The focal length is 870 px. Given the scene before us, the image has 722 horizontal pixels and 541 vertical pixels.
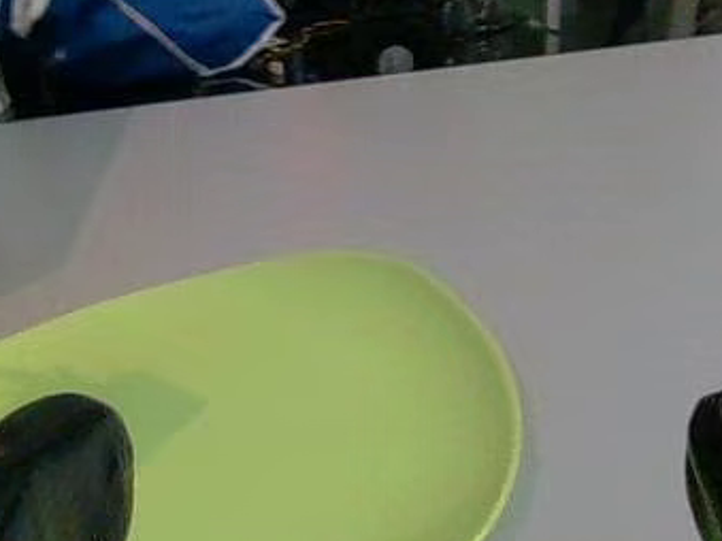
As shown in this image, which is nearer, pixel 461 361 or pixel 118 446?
pixel 118 446

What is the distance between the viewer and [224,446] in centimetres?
27.8

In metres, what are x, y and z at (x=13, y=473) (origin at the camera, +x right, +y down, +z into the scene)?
(-0.031, 0.018, 0.073)

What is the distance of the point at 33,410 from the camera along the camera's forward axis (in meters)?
0.089

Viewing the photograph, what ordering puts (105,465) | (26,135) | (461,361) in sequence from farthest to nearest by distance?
(26,135)
(461,361)
(105,465)

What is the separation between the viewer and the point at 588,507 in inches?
9.29

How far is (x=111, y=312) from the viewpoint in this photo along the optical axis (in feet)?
1.213

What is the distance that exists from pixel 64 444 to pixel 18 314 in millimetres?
344

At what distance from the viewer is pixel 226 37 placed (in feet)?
2.935

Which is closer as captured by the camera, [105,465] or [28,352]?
[105,465]

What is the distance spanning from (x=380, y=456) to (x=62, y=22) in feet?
2.386

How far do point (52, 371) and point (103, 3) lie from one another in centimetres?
62.1

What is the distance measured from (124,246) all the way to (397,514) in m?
0.280

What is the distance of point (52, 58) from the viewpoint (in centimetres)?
86.5

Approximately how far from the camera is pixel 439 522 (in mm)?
228

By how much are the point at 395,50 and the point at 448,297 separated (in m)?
0.822

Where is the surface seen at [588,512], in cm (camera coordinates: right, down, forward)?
(6.3, 6.7, 23.4)

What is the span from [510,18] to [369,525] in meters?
0.839

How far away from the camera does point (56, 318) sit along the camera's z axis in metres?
0.366

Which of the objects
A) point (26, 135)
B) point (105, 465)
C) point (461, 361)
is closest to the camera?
point (105, 465)

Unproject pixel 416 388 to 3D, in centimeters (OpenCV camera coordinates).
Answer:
(1.9, 4.1, 29.3)

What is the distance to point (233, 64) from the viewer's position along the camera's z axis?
0.904m
